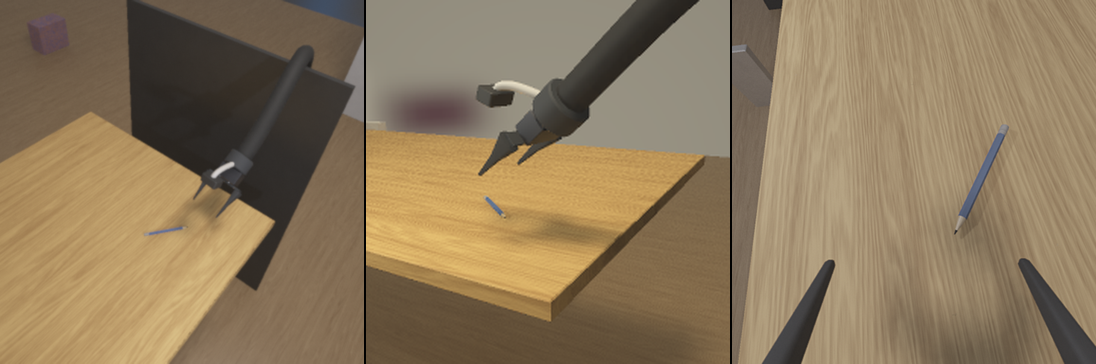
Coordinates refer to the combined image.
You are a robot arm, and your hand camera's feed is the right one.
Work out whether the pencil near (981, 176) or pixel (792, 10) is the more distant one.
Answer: pixel (792, 10)
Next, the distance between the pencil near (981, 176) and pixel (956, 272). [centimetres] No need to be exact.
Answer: ~10 centimetres
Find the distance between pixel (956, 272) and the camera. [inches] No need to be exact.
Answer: ~8 inches
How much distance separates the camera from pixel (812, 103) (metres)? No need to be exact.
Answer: ~0.27 metres
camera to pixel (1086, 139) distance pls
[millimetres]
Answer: ~241 millimetres
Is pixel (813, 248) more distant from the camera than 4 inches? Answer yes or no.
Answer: yes
